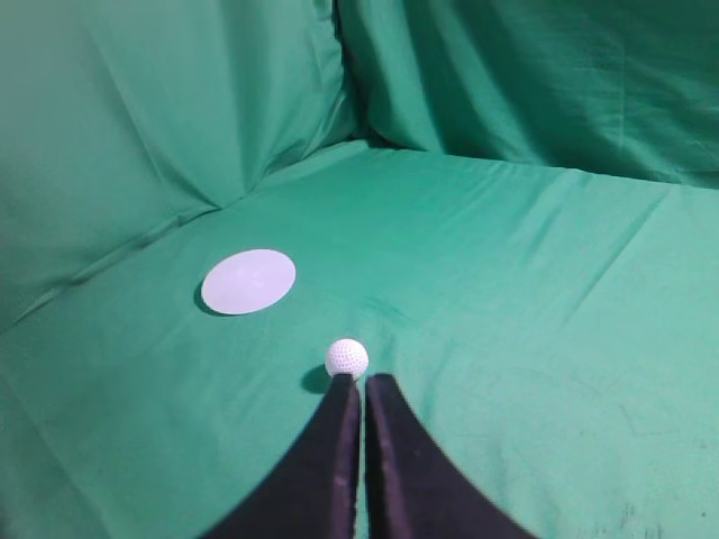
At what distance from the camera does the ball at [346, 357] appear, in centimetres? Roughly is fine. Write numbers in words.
Forty-nine centimetres
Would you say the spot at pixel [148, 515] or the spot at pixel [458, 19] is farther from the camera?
The spot at pixel [458, 19]
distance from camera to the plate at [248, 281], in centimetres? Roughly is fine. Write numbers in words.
Sixty-eight centimetres
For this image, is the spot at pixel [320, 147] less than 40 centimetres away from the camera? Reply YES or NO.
NO
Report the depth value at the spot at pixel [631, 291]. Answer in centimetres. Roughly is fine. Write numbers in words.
Fifty-three centimetres
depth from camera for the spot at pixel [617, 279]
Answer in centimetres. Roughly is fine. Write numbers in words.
Fifty-five centimetres
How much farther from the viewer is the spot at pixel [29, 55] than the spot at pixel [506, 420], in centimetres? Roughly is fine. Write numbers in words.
Nineteen centimetres
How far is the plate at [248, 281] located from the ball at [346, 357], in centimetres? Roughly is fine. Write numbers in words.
Twenty-four centimetres
